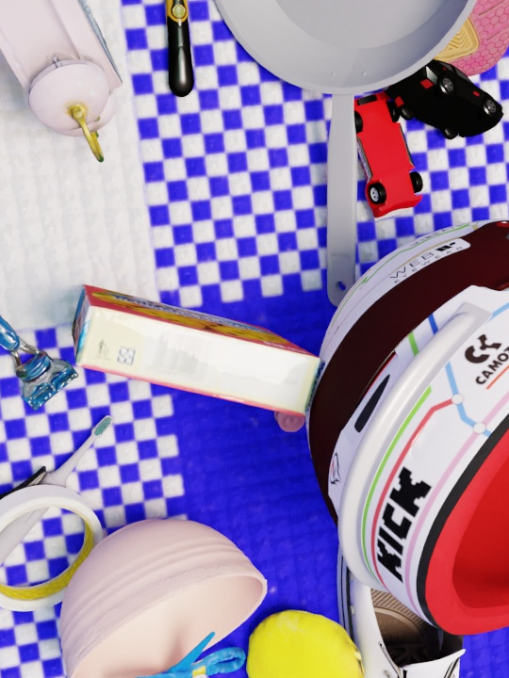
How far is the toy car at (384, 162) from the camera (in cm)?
63.9
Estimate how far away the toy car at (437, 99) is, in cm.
62.8
